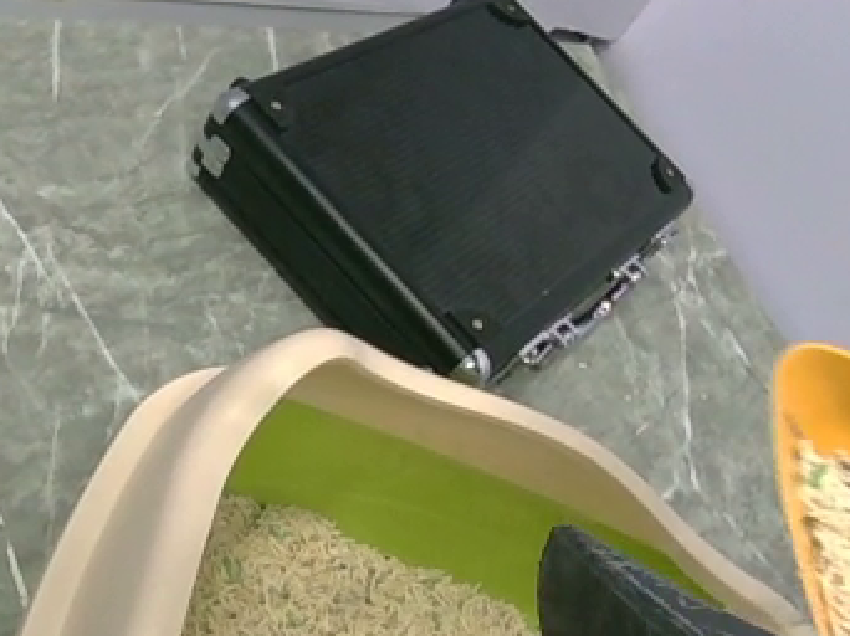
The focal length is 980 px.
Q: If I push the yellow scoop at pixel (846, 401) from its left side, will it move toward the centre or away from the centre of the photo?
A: away from the centre
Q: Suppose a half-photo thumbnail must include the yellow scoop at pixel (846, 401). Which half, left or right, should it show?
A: right
